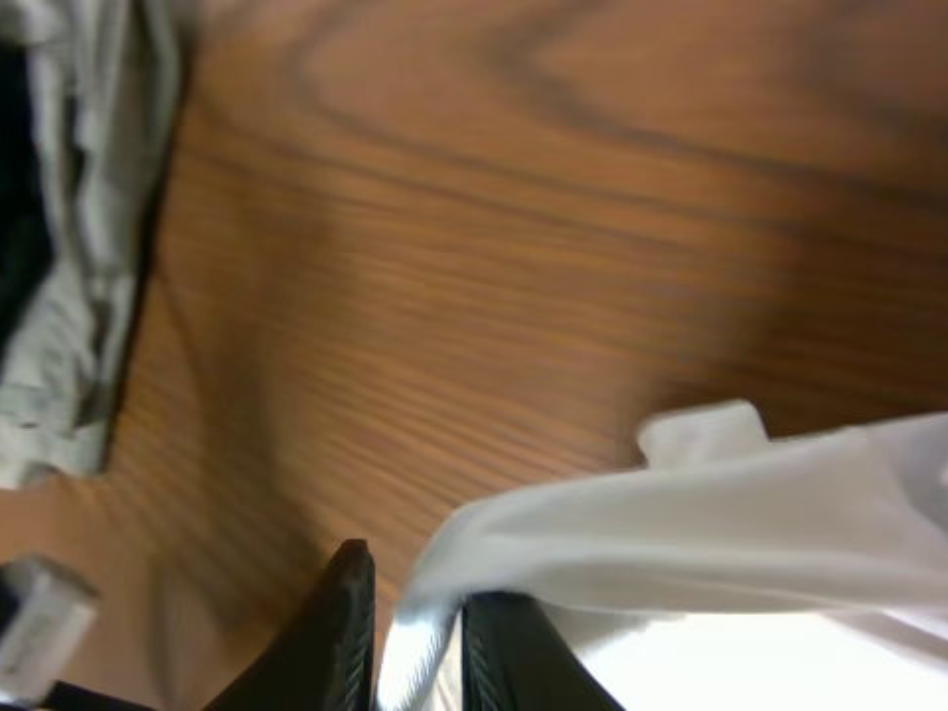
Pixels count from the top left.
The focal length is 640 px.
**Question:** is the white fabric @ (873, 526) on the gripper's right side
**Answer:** yep

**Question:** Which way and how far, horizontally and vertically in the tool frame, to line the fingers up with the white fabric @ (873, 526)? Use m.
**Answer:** right 0.109 m, down 0.030 m

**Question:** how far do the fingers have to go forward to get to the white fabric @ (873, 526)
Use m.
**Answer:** 0.050 m

